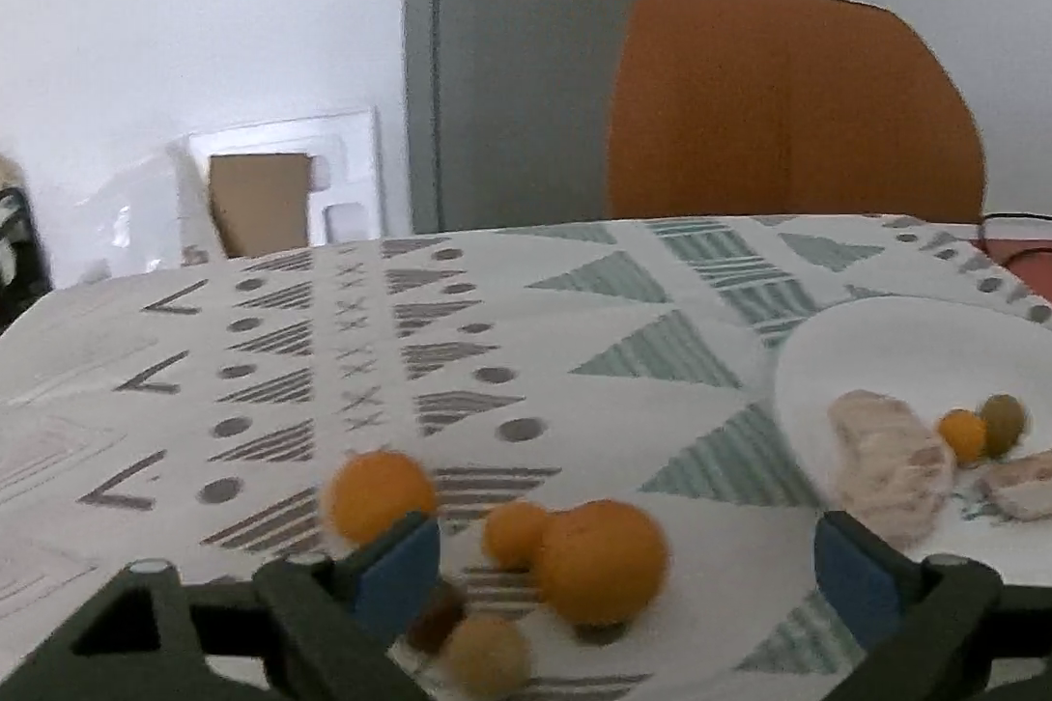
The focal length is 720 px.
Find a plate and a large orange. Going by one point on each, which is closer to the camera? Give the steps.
Plate: at (935, 354), depth ≈ 33.0 cm
Large orange: at (602, 559), depth ≈ 20.6 cm
Comparison: 20.6 < 33.0
Closer to the camera: large orange
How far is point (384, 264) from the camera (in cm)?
41.5
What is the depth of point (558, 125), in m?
1.590
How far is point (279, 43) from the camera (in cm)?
130.3
